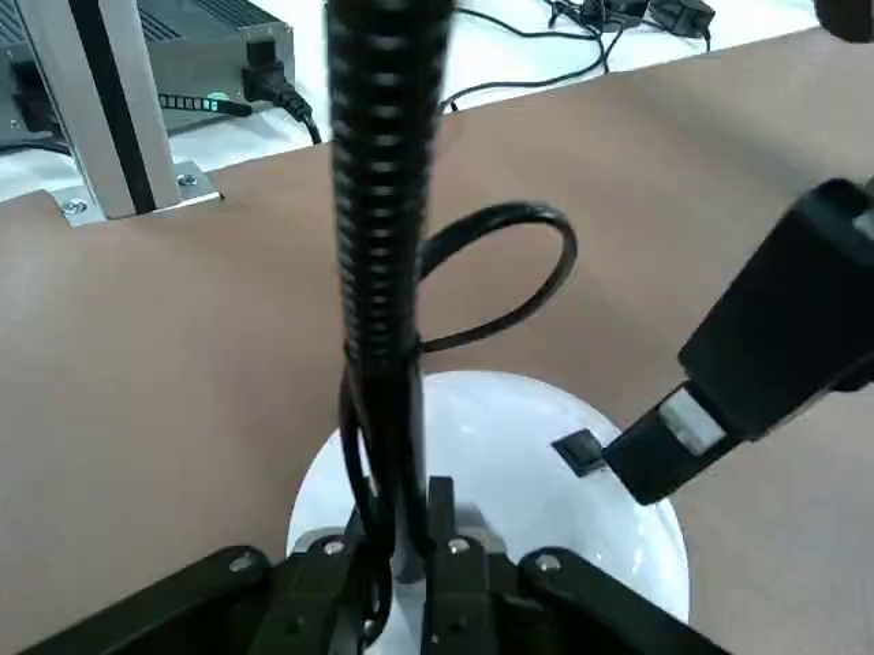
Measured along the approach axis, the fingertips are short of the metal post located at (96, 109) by 0.096 metres.
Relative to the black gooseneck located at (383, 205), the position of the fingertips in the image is lower.
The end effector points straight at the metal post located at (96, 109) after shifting 0.147 metres left and 0.141 metres up.
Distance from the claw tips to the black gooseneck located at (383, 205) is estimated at 0.117 metres.
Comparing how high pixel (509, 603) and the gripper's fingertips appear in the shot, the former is lower.
